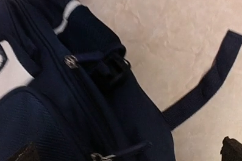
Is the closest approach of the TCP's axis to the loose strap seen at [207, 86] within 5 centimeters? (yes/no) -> No
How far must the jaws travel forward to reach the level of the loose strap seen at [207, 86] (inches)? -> Roughly 5.0 inches.
